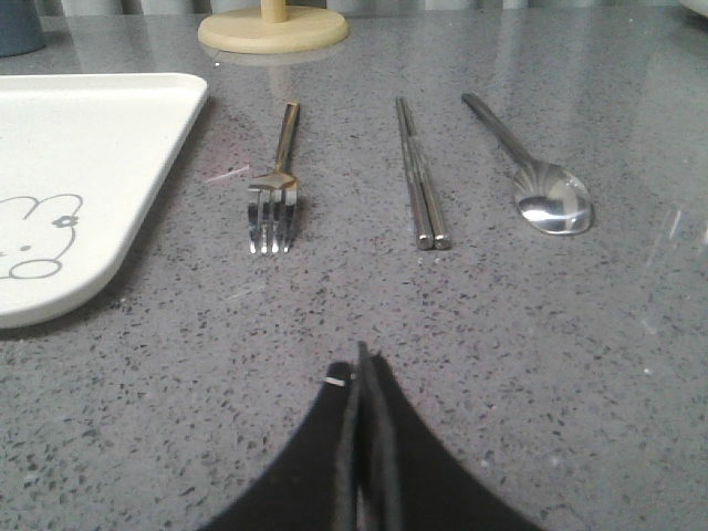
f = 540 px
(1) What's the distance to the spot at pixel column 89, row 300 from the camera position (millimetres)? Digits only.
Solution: 214
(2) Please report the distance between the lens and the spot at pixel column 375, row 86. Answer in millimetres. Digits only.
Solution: 420
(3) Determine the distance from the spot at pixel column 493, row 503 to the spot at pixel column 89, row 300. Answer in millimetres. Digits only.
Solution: 191
